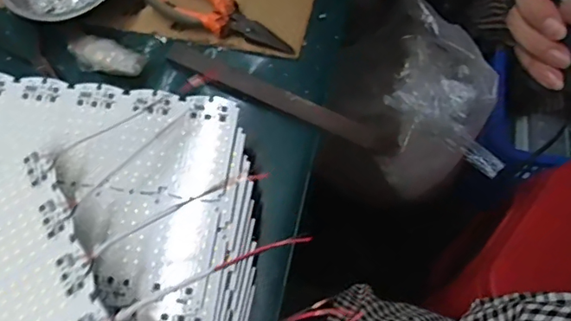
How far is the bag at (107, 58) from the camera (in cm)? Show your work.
Opposite edges: (67, 49), (146, 61)
Physical size ≈ 7.6 cm
Size in pixels = √((146 - 67)² + (61 - 49)²) = 80 px
Focal length ≈ 520 px
Depth = focal length × physical size / size in pixels = 520 × 7.6 / 80 = 49.4 cm
